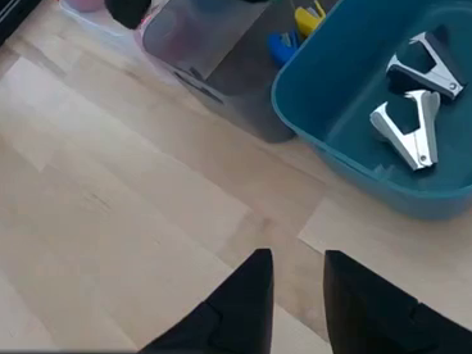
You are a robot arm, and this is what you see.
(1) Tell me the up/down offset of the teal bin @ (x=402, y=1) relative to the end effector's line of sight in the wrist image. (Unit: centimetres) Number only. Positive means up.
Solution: 8.4
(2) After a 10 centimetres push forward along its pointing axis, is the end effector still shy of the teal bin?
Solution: Yes.
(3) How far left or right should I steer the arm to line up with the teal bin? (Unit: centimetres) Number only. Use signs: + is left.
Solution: -9.7
